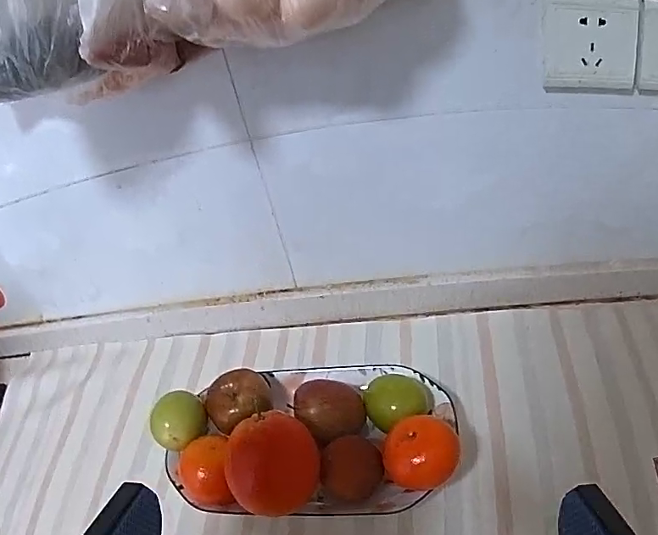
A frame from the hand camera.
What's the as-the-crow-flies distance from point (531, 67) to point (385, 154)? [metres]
Roughly 0.157 metres.
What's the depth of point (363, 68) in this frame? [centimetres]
Roughly 42.4 centimetres.
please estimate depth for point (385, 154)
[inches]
Roughly 18.9 inches.
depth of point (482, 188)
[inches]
Roughly 19.4 inches.
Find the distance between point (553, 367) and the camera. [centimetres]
Roughly 49.1 centimetres.
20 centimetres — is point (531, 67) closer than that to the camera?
No.
